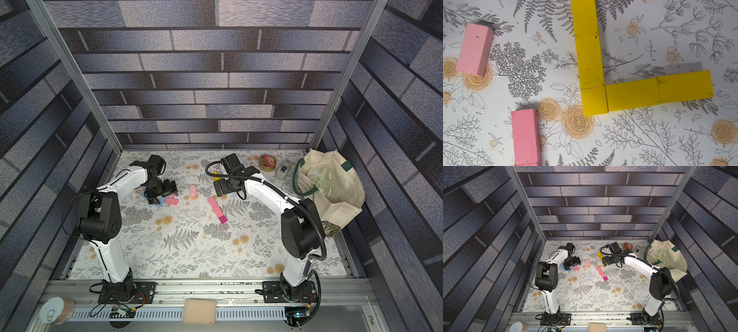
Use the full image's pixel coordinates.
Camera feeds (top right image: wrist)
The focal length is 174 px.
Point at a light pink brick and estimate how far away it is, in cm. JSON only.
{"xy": [475, 48], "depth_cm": 22.5}
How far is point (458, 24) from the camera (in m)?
0.245
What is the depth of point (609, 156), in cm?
21.7
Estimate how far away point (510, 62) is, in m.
0.236
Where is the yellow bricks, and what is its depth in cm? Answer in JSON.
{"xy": [588, 48], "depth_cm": 21.4}
